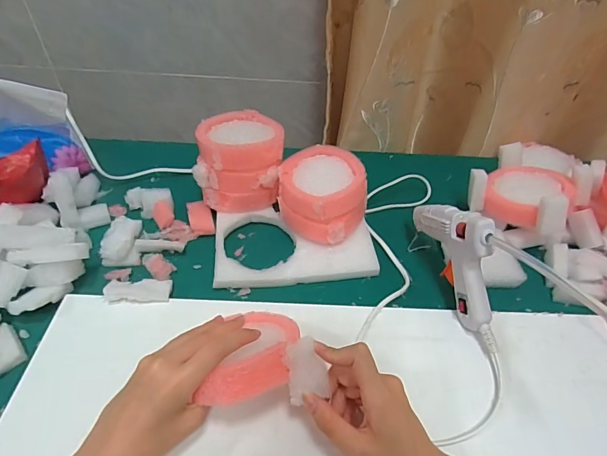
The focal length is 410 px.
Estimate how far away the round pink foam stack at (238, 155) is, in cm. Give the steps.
Edge pixels: (238, 110), (238, 212)
True span ≈ 12.3 cm
Span in the image = 212 - 110 = 102 px
Distance = focal length * true span / span in the image = 410 * 12.3 / 102 = 49.4 cm
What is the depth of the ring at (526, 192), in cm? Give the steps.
Edge pixels: (468, 195), (577, 199)
True span ≈ 13.0 cm
Span in the image = sqrt((577 - 468)^2 + (199 - 195)^2) = 109 px
Distance = focal length * true span / span in the image = 410 * 13.0 / 109 = 48.9 cm
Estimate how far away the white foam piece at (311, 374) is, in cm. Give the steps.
Edge pixels: (294, 342), (301, 405)
True span ≈ 4.7 cm
Span in the image = sqrt((301 - 294)^2 + (405 - 342)^2) = 63 px
Distance = focal length * true span / span in the image = 410 * 4.7 / 63 = 30.6 cm
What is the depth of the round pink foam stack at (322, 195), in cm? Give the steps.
Edge pixels: (322, 145), (322, 244)
True span ≈ 11.6 cm
Span in the image = 244 - 145 = 99 px
Distance = focal length * true span / span in the image = 410 * 11.6 / 99 = 48.0 cm
